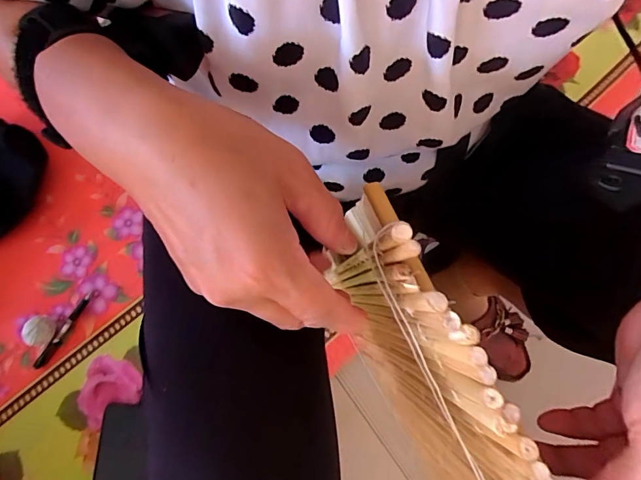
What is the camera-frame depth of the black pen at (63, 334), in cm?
64.5
